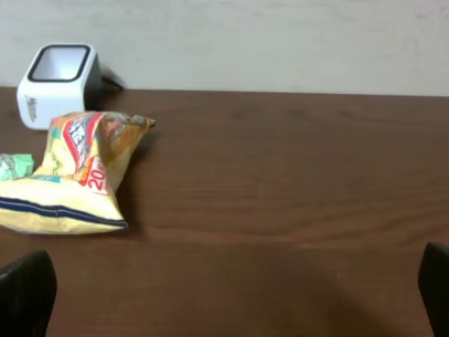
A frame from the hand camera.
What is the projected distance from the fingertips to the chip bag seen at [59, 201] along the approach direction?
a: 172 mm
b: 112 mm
a
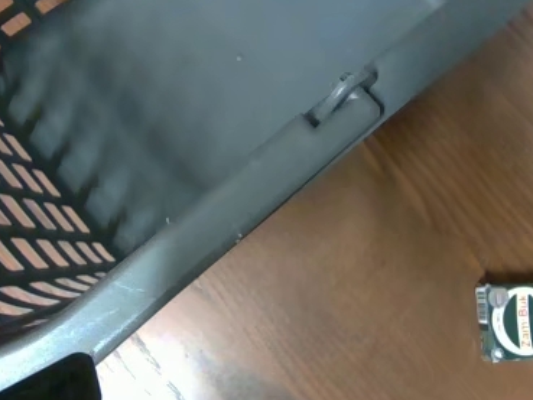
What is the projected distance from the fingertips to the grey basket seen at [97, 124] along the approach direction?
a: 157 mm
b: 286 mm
b
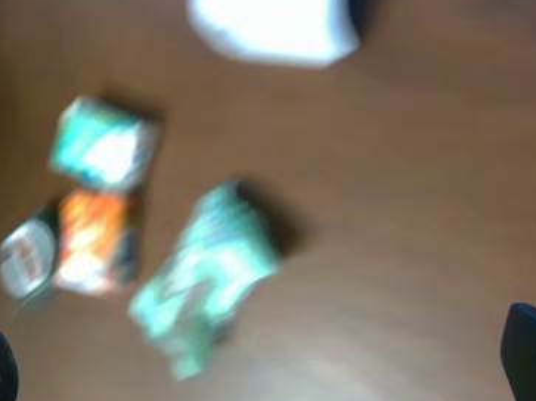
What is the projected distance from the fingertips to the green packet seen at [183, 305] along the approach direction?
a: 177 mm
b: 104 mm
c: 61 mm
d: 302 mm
a
